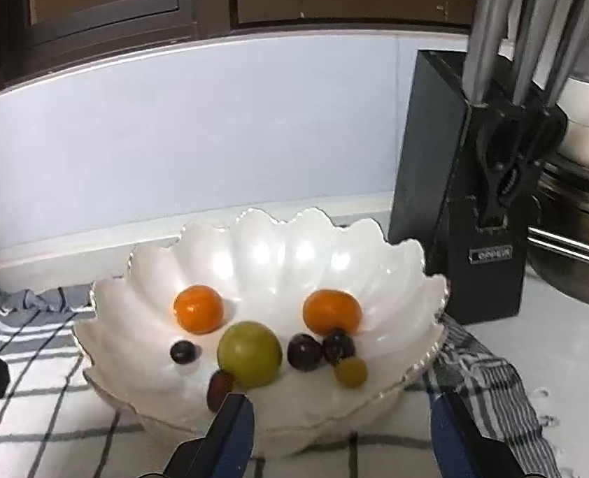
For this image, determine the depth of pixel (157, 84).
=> 42.3 centimetres
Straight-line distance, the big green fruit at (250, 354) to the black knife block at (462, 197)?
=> 20.2 centimetres
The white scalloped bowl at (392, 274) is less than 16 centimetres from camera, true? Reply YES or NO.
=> NO
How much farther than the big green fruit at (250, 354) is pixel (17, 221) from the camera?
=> 16.8 centimetres
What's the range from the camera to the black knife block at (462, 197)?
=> 32.3 centimetres
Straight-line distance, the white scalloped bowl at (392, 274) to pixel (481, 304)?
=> 8.6 centimetres
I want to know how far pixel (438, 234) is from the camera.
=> 34.7 centimetres
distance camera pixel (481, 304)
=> 35.3 centimetres
